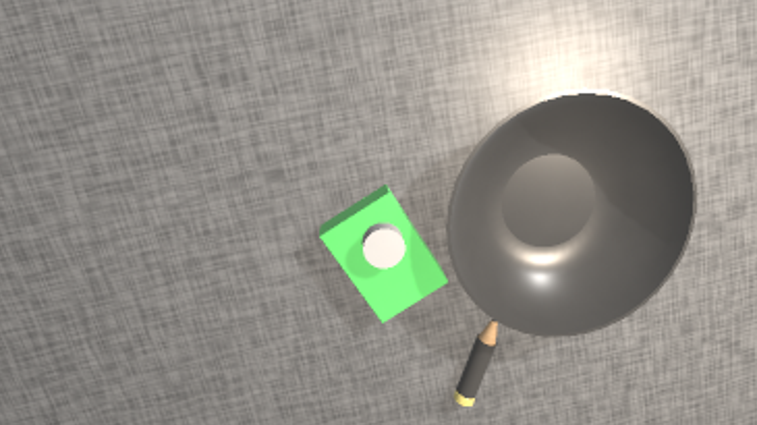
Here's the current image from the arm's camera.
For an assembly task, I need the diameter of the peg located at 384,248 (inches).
roughly 1.2 inches
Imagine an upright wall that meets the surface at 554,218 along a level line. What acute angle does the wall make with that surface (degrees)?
roughly 90°
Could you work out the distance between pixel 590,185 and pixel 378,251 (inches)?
roughly 7.2 inches
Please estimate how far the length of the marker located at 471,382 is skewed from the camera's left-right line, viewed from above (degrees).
roughly 72°
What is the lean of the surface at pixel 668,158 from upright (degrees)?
roughly 28°
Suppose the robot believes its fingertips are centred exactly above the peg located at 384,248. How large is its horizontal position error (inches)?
roughly 2.0 inches
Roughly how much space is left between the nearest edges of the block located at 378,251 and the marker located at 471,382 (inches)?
roughly 2.3 inches
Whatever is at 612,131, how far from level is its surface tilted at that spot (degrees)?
roughly 44°
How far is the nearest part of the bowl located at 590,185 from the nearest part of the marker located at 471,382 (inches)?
roughly 1.1 inches
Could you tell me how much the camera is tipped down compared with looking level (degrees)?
roughly 71°
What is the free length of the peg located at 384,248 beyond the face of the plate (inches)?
roughly 0.6 inches
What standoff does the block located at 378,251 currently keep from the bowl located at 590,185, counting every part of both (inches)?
roughly 0.7 inches
